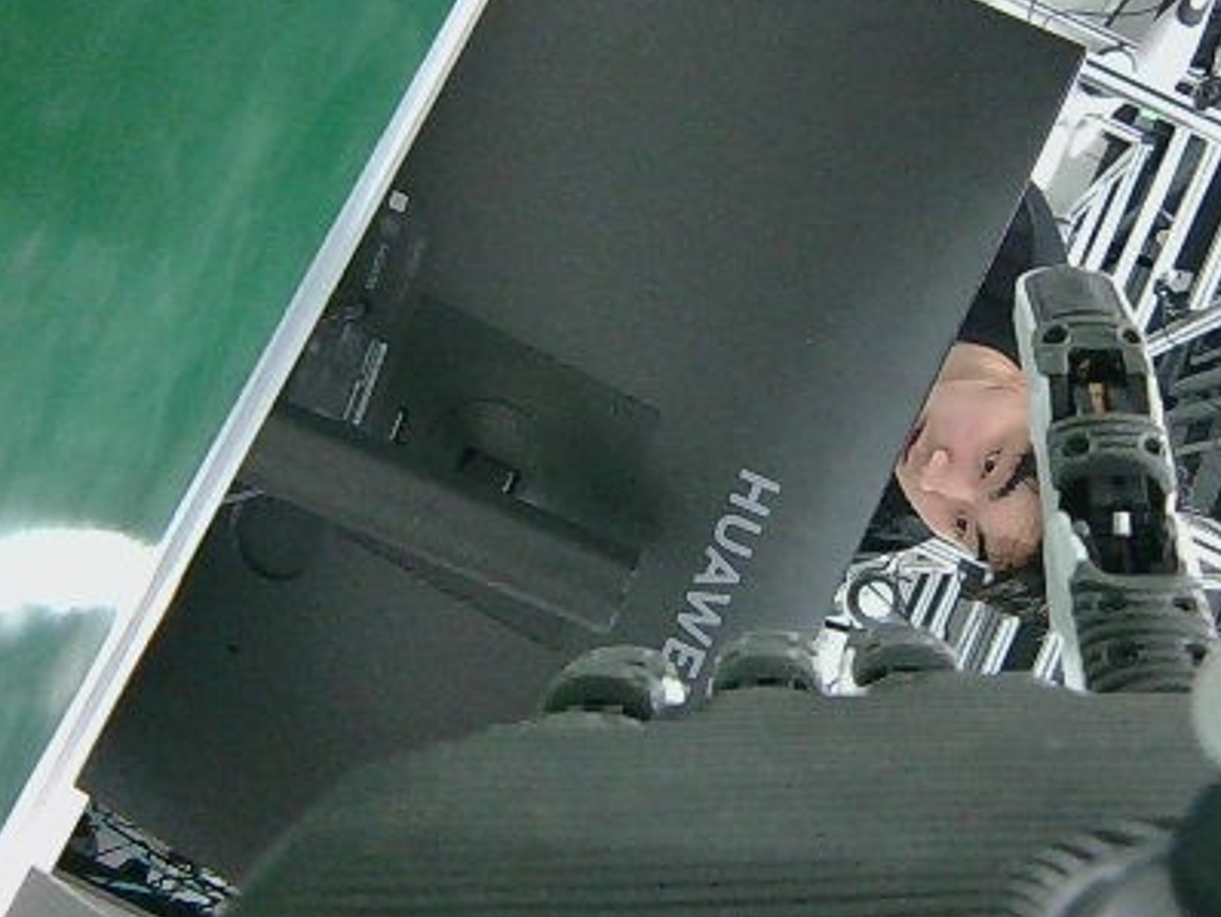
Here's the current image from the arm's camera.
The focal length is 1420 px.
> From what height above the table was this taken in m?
0.069 m
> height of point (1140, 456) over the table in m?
0.129 m
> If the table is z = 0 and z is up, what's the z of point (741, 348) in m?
0.078 m
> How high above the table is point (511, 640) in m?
0.043 m
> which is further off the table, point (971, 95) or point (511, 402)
Point (971, 95)
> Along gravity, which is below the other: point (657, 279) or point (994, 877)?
Point (657, 279)
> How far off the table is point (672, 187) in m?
0.022 m
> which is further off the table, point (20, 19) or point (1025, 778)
Point (1025, 778)
